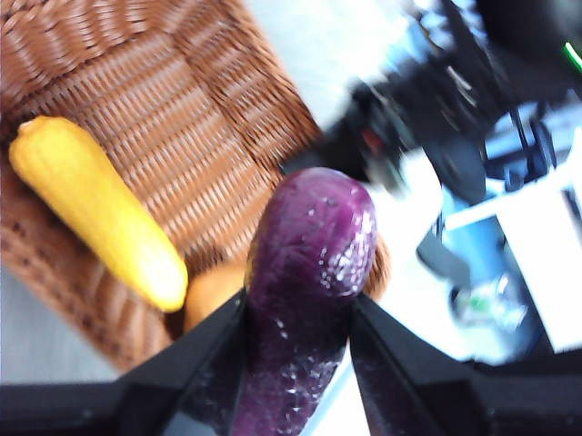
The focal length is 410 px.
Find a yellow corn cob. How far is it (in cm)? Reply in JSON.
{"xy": [55, 156], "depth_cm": 25.4}
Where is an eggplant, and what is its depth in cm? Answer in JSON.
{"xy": [314, 241], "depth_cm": 9.0}
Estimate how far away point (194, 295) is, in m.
0.306
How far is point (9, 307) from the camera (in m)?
0.277
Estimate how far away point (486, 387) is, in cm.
6.7
